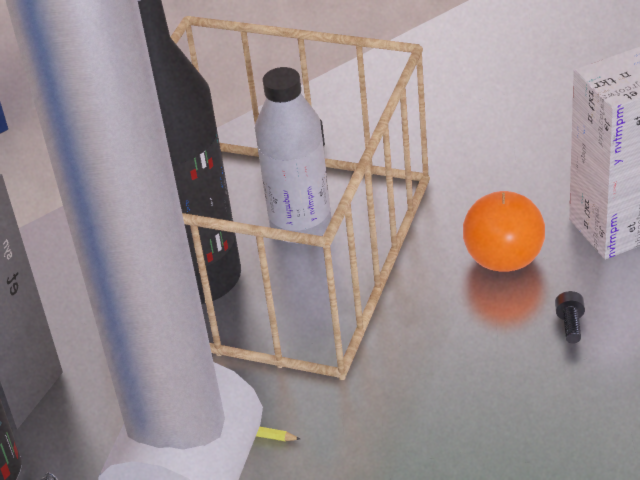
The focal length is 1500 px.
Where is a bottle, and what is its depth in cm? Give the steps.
Pixel: (292, 156)
Edge pixels: (259, 156), (323, 148)
Span in the image = sqrt((323 - 259)^2 + (156 - 148)^2) = 64 px
Physical span: about 5.3 cm
Depth = focal length * physical span / span in the image = 1500 * 5.3 / 64 = 124.2 cm
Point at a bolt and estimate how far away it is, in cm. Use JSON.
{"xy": [570, 313], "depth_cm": 117.0}
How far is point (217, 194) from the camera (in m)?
1.181
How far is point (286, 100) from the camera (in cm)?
119.4
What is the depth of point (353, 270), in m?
1.146
